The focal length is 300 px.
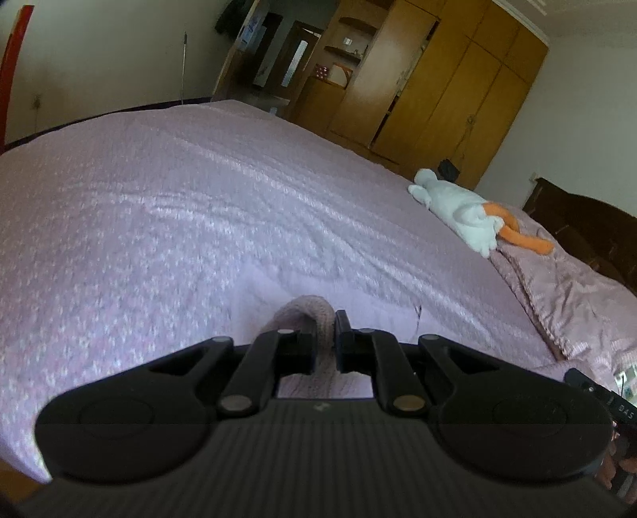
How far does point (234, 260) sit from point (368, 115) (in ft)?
8.443

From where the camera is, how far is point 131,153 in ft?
1.661

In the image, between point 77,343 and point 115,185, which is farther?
point 115,185

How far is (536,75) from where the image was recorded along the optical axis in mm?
2123

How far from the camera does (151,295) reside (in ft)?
0.964

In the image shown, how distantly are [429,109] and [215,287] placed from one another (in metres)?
2.797

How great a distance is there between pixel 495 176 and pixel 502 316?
8.030 ft

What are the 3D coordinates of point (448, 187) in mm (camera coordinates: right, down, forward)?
(586, -274, 1265)

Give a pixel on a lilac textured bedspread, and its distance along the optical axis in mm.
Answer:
[199, 207], 469 mm

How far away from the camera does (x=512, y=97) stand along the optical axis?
230.5cm

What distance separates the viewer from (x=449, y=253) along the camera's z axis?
0.894 meters

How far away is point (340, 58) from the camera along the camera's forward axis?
8.520 feet

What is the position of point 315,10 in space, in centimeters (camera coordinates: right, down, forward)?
(-7.4, -291.3, 279.7)

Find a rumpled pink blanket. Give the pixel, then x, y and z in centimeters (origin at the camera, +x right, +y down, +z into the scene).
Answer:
(565, 291), at (89.7, 16.2, 80.7)

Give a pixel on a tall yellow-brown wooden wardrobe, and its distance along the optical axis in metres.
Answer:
[450,80], 2.325 metres

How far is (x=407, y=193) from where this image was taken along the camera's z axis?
136.1cm

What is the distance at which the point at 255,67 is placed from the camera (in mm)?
3148

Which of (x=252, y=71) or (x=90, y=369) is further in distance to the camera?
(x=252, y=71)

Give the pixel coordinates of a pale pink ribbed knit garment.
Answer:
[307, 315]

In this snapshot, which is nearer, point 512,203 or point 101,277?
point 101,277

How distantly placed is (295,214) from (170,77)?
2225 mm
